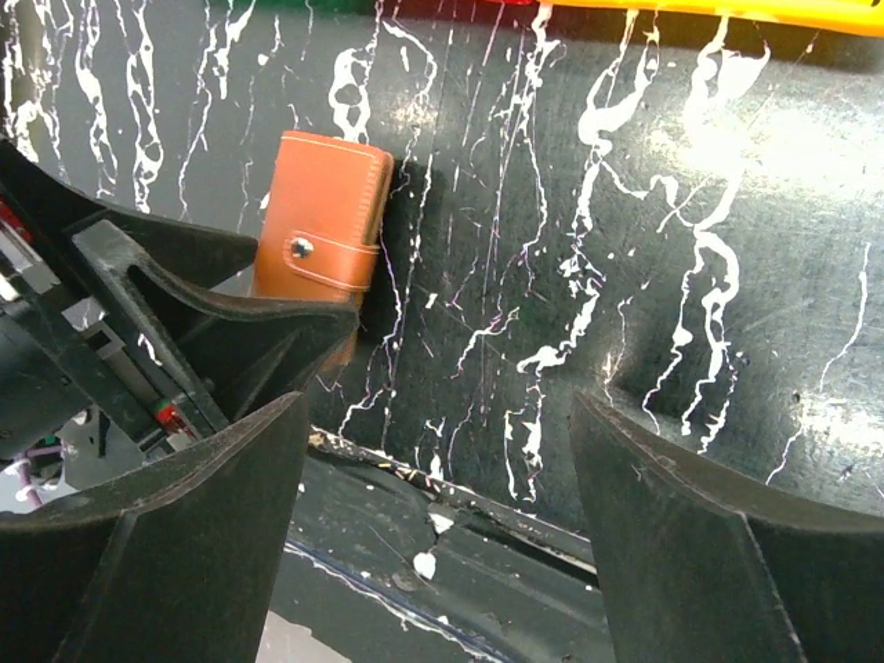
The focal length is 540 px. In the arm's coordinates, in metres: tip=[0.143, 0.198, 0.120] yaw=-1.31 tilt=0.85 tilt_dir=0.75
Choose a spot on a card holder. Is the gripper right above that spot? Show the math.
Card holder: at (329, 189)
Spot straight below the gripper: (552, 352)
Gap right in the image ≈ -0.103 m
Gap up in the image ≈ 0.074 m
Image right, in the arm's axes = (cos(yaw), sin(yaw)) = (cos(-1.31), sin(-1.31)) = (0.258, -0.966)
Image up, in the arm's axes = (-sin(yaw), cos(yaw)) = (0.966, 0.258)
Move = gap right × image right + gap up × image up = -0.103 × (0.258, -0.966) + 0.074 × (0.966, 0.258) = (0.045, 0.119) m
New position = tip + move = (0.143, 0.198) + (0.045, 0.119) = (0.188, 0.317) m
Distance to move = √(0.045² + 0.119²) = 0.127 m
Lined up (within 0.02 m)? 0.127 ≥ 0.02, so no
